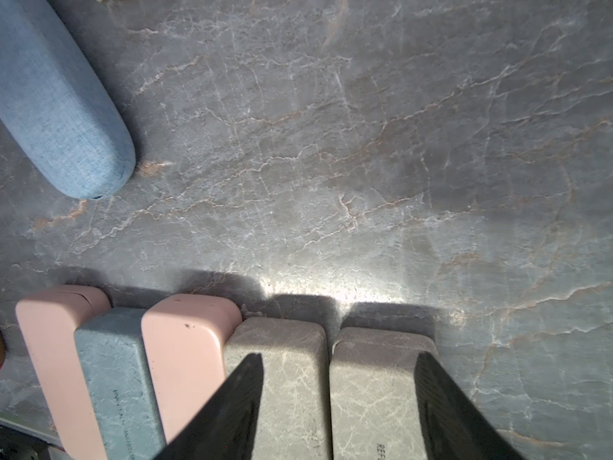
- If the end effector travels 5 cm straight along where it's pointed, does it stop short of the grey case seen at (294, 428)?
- nope
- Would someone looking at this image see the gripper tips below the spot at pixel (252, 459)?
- nope
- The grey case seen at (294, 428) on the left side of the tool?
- yep
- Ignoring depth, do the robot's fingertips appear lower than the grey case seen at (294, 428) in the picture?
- nope
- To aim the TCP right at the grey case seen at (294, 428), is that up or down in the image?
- down
